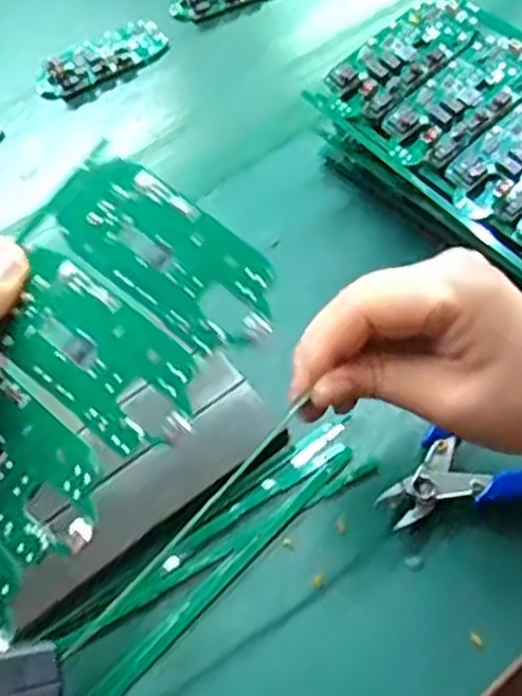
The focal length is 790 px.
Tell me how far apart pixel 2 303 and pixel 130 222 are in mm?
59

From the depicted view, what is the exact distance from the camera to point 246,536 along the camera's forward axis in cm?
37.3

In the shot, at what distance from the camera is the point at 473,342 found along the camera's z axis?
279 mm

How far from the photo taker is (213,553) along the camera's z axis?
1.220 ft

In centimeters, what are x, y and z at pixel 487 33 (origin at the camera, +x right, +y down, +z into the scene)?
(12.8, -17.8, 43.1)

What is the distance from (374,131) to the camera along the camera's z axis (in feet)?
1.381

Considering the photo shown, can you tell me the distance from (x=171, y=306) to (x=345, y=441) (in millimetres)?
125

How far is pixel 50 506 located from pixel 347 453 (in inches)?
5.94

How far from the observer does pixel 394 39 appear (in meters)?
0.441

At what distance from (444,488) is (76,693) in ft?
0.592

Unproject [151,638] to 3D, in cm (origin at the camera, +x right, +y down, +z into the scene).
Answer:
(-4.7, 12.5, 35.2)

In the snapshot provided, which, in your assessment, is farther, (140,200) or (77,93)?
(77,93)

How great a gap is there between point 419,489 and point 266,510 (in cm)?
7.3

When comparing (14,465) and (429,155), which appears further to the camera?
(429,155)

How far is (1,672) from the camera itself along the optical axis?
244mm

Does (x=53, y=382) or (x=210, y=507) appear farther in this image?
(x=210, y=507)

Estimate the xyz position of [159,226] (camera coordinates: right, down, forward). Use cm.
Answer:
(-4.1, -4.9, 31.8)

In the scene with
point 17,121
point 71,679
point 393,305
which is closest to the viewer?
point 393,305

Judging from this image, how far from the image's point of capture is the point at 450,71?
423mm

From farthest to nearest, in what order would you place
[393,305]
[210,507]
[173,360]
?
[210,507]
[173,360]
[393,305]

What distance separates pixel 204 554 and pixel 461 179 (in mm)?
223

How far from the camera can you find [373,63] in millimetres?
432

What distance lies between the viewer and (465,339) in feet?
0.918
